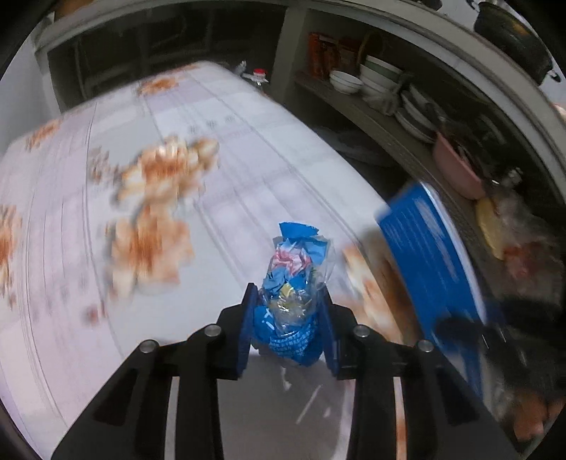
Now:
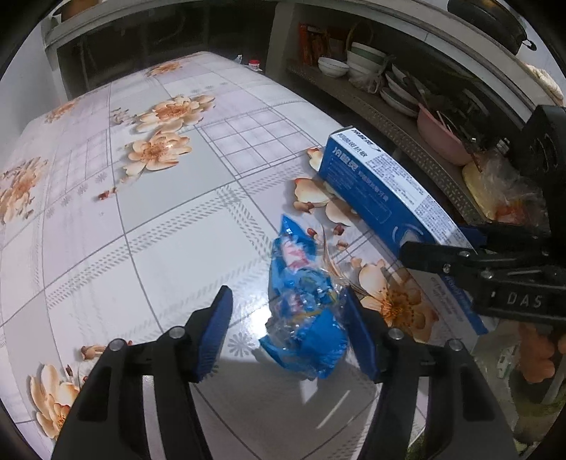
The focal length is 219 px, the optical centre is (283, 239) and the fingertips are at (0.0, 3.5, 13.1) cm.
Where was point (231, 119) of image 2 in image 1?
[243, 192]
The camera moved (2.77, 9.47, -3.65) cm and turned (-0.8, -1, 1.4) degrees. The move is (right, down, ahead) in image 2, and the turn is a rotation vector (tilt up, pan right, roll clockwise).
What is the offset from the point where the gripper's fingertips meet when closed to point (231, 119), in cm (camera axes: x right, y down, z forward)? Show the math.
Same point in image 1: (243, 192)
Lens distortion: too large to triangulate
Estimated depth ≈ 21.6 cm
Right of the camera ≈ -5.9 cm
Down from the camera ≈ -13.6 cm
From the fingertips = (right, down, depth) − fingertips = (-5.9, -13.6, 21.6) − (0.0, 3.5, 13.1) = (-5.9, -17.1, 8.5) cm
Is that point where the fingertips would close? no
